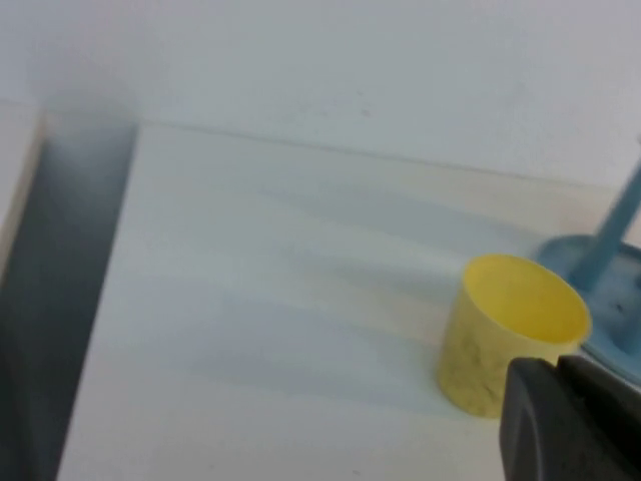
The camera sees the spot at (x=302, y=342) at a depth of 428 millimetres.
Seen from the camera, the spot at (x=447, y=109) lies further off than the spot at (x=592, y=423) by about 563 millimetres.
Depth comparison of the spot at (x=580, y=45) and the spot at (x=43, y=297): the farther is the spot at (x=43, y=297).
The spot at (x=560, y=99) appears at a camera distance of 650 millimetres.
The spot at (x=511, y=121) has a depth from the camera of 663 millimetres.
